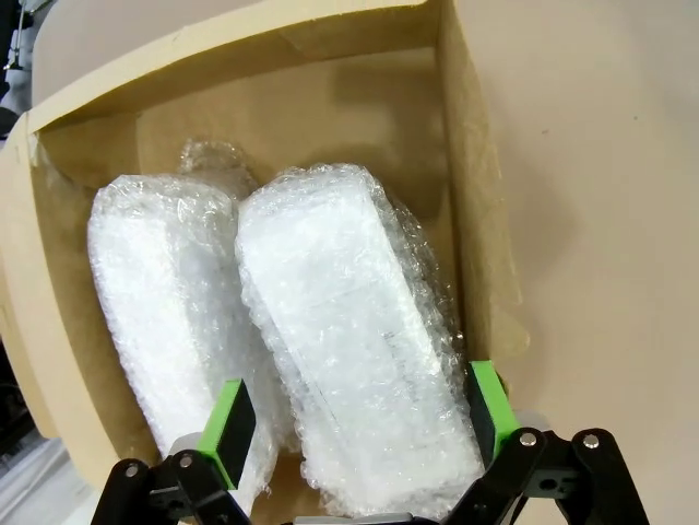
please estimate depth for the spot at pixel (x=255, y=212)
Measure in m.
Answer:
Around 0.132 metres.
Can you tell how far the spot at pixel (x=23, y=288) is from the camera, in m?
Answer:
Around 0.163 metres.
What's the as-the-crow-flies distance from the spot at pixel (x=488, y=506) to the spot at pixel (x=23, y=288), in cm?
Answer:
Around 23.3 centimetres.
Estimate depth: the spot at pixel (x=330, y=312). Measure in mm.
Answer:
Around 131 millimetres.
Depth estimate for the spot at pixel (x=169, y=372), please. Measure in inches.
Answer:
Around 6.0 inches.
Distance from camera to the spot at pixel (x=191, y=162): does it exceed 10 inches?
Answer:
Nope.
